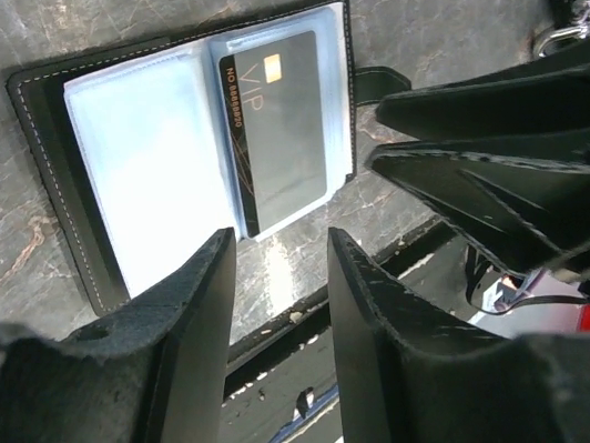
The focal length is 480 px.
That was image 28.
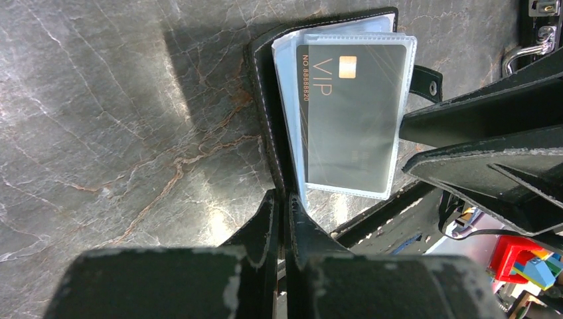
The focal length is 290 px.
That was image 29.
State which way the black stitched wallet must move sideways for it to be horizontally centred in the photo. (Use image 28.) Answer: right
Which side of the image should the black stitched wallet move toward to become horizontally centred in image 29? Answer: left
